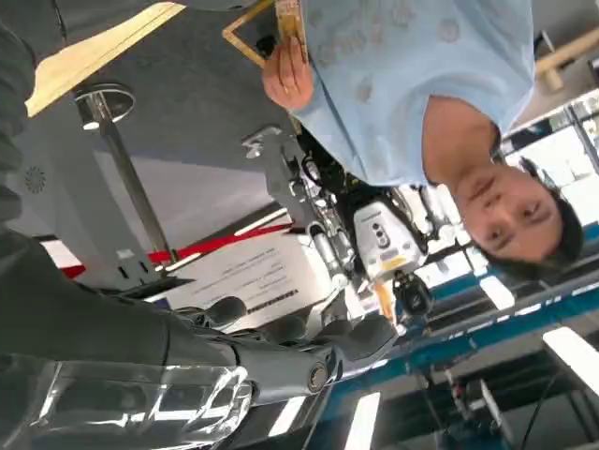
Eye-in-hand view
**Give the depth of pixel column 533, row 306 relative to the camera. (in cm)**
I'd estimate 350.0cm.

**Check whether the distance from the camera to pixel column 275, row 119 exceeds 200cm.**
yep

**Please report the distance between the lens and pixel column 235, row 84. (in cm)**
Pixel column 235, row 84 sits about 250.9cm away.

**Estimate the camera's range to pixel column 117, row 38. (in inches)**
Looks like 20.9in.

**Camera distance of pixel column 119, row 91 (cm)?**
Maybe 199.2cm.

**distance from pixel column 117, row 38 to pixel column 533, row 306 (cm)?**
I'd say 385.3cm.

